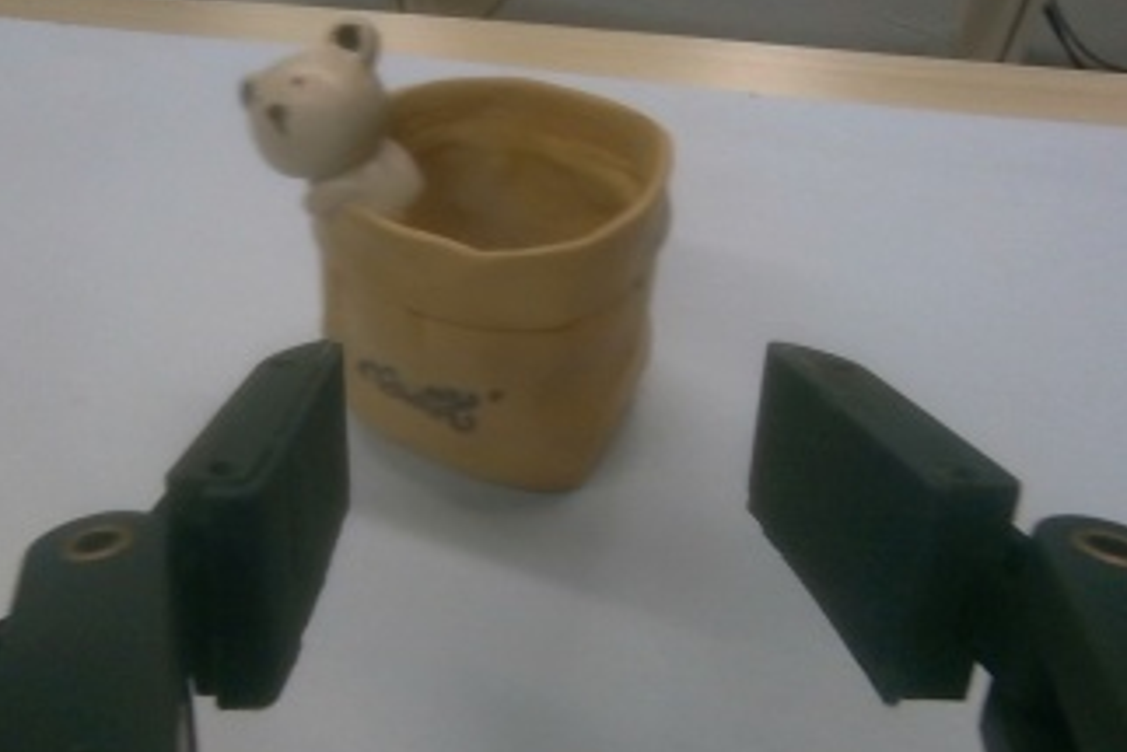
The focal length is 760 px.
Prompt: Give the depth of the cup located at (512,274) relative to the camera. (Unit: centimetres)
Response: 14.2 cm

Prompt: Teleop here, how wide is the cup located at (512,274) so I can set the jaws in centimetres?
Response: 7.1 cm

